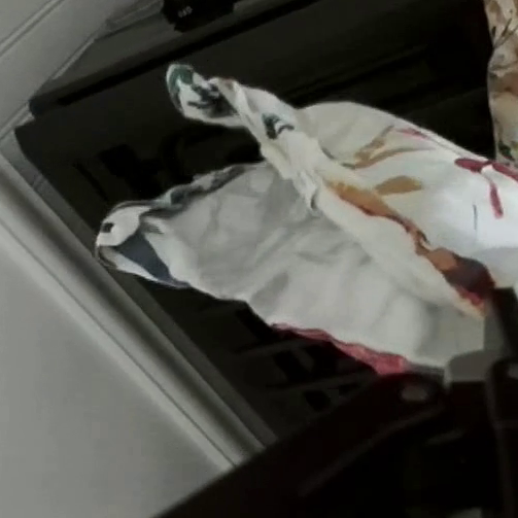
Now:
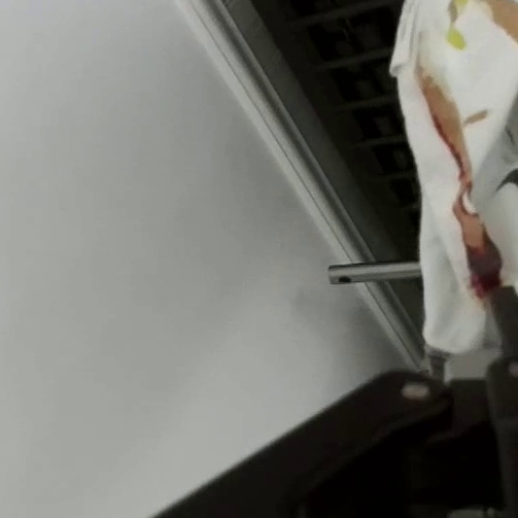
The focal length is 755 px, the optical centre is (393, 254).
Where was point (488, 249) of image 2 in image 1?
moved
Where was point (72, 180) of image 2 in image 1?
out of view
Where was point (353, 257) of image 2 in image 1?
hidden
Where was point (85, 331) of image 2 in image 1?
out of view
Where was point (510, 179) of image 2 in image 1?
moved
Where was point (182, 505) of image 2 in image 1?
on the gripper
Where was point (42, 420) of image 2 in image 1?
out of view
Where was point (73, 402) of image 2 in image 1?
out of view
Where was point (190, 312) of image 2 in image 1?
out of view
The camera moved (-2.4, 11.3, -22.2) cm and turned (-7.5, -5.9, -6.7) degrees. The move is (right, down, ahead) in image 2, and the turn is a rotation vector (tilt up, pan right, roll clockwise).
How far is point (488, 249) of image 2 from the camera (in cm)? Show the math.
Match in image 1: it moved, so can't triangulate
Estimated depth ≈ 16.2 cm
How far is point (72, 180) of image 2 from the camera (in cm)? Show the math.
Match in image 1: out of view, so can't triangulate
Estimated depth ≈ 64.9 cm
